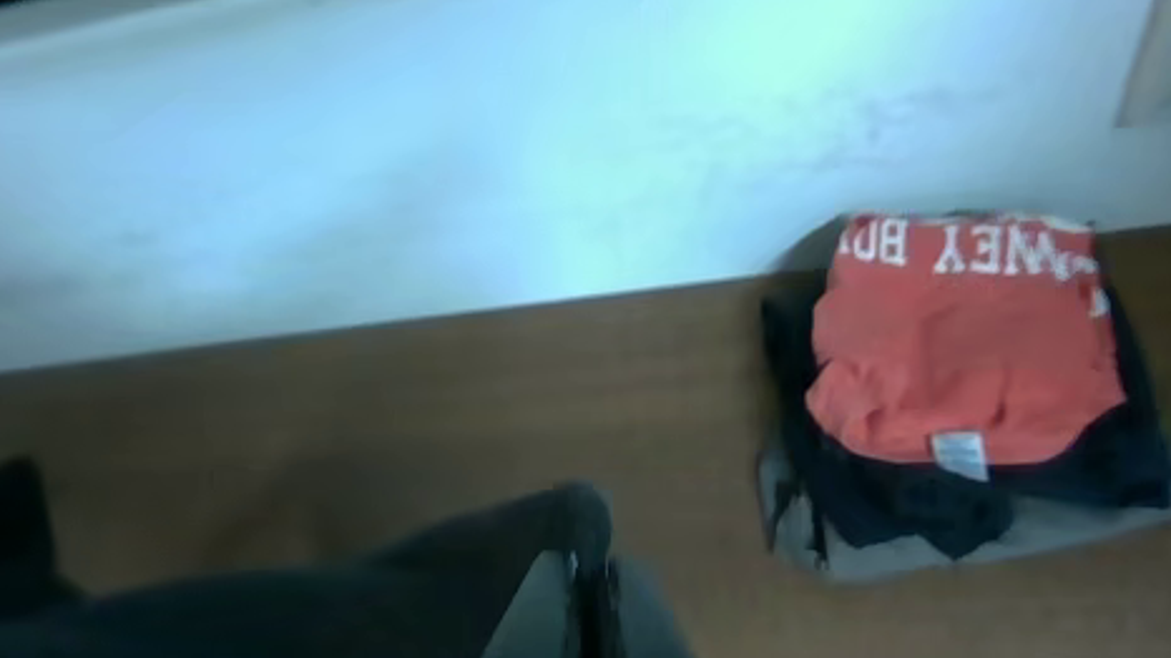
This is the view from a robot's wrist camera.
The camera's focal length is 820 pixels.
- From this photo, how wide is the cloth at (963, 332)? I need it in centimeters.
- 20.7 centimeters.
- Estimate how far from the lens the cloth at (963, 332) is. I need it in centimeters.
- 59.4 centimeters.
